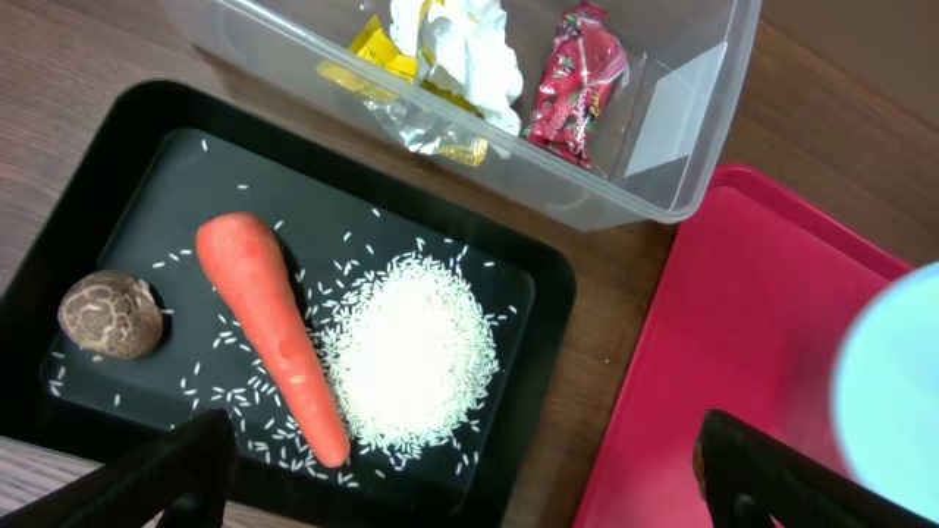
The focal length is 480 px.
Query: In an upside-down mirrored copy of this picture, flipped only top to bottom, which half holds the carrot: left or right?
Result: left
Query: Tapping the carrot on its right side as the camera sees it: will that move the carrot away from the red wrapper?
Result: yes
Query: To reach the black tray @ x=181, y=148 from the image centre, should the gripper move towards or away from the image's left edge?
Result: towards
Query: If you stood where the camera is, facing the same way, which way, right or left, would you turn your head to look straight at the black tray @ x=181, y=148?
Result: left
